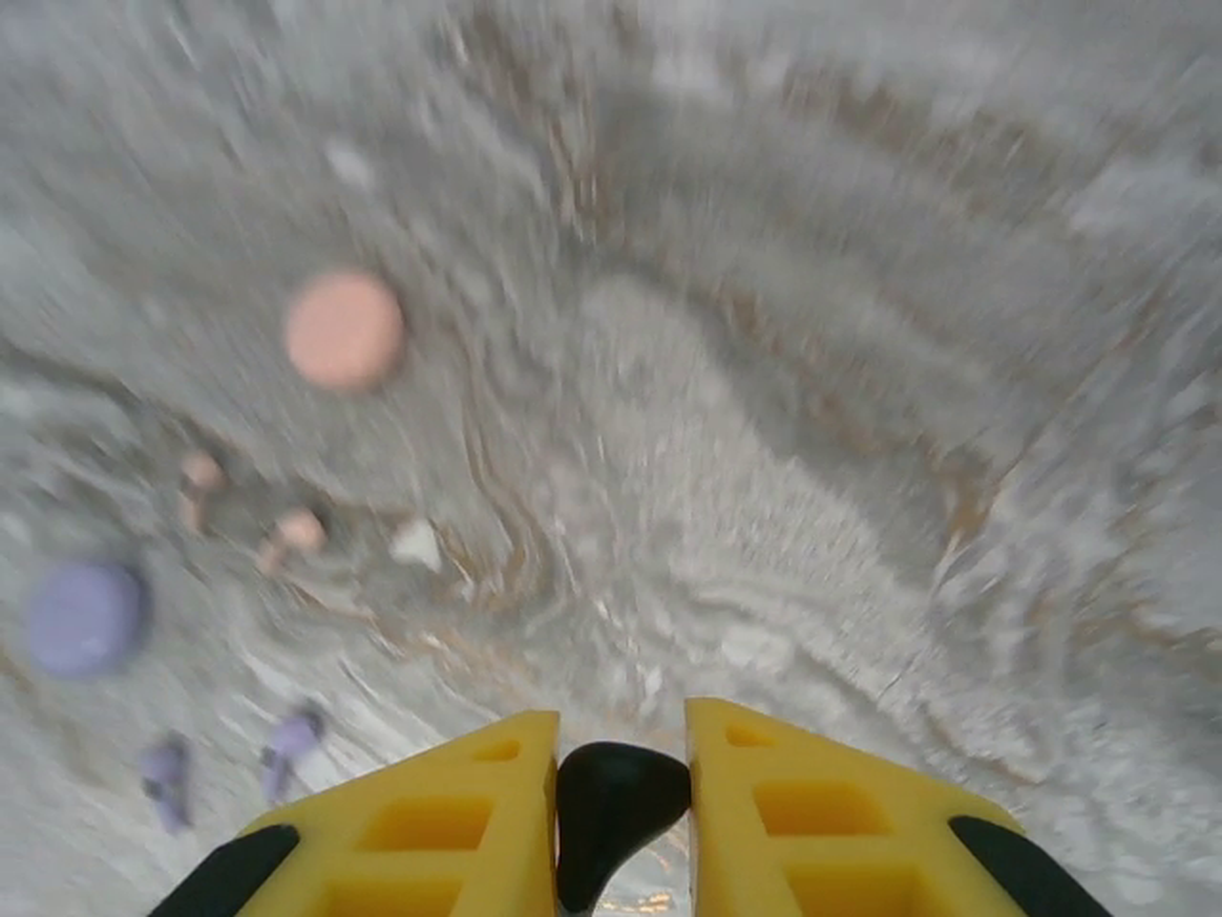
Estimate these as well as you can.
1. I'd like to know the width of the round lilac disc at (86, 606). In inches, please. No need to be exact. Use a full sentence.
Width-wise, the round lilac disc at (86, 606) comes in at 2 inches.
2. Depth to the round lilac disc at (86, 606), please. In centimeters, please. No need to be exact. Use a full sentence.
The depth of the round lilac disc at (86, 606) is 30 centimeters.
